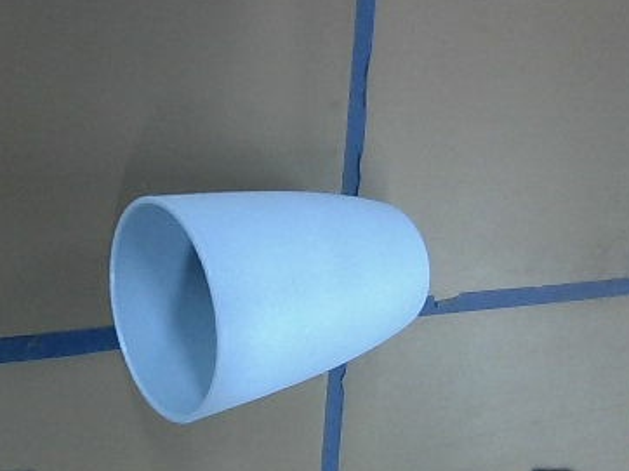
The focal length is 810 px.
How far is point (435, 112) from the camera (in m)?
0.381
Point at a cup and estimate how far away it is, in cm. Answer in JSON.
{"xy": [245, 292], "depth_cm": 25.0}
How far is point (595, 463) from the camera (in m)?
0.470
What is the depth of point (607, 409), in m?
0.469
